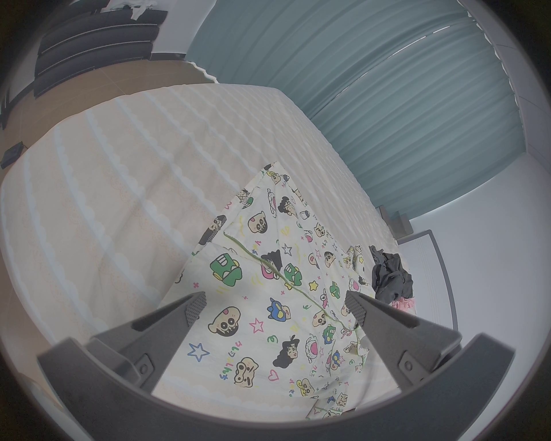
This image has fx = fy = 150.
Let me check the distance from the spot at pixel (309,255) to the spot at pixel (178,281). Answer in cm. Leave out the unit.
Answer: 25.2
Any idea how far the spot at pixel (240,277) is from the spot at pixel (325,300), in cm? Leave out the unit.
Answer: 20.7
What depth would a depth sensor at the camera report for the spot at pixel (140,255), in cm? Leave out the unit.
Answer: 14.2
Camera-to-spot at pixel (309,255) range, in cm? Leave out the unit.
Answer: 31.7
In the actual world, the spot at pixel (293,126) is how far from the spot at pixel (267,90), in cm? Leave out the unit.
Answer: 35.2
